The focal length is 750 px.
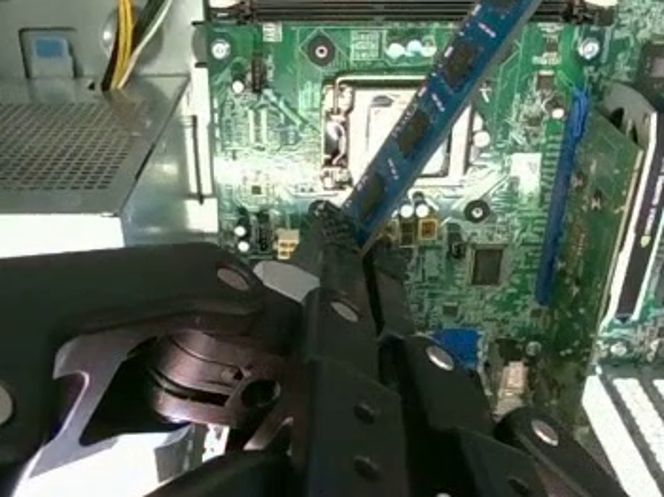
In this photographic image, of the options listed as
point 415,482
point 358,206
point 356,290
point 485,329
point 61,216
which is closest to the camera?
point 415,482

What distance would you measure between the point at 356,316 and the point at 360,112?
0.218 metres

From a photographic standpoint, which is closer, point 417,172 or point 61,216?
point 417,172

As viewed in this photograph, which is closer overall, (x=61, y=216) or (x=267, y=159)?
(x=61, y=216)

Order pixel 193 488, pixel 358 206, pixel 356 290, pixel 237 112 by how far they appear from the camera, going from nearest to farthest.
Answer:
1. pixel 193 488
2. pixel 356 290
3. pixel 358 206
4. pixel 237 112

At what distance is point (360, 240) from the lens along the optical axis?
160 millimetres

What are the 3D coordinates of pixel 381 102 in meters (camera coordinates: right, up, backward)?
(0.021, 0.062, -0.333)

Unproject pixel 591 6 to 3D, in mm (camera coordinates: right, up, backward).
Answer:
(101, 94, -307)

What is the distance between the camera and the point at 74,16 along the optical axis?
12.90 inches

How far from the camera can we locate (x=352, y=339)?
0.119 metres

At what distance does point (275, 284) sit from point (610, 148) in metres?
0.212

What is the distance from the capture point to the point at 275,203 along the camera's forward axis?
14.15 inches

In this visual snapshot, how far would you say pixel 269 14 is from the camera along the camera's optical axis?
0.318 m

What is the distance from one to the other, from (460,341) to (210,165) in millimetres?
156

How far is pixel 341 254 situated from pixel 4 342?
8.2 cm

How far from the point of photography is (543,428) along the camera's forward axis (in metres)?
0.118

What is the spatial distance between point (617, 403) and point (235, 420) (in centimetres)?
31.5

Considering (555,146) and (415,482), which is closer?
(415,482)

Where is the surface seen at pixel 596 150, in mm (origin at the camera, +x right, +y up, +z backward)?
(107, 39, -314)

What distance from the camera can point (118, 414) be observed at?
0.102 m

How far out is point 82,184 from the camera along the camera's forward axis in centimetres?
22.6

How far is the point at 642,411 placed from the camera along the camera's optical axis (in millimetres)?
374

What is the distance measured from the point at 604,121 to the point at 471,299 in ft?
0.375
